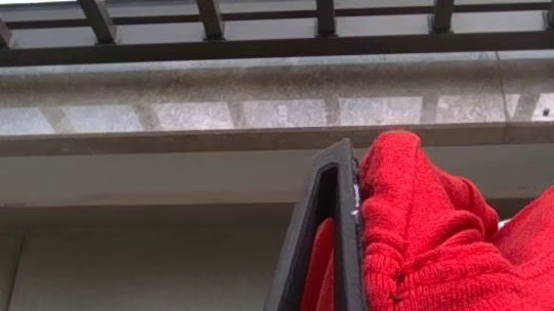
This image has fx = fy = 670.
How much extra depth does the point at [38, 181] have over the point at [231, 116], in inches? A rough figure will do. 5 inches
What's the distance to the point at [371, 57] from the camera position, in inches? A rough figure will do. 32 inches
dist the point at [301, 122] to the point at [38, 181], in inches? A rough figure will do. 15 inches
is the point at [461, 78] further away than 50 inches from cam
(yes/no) no
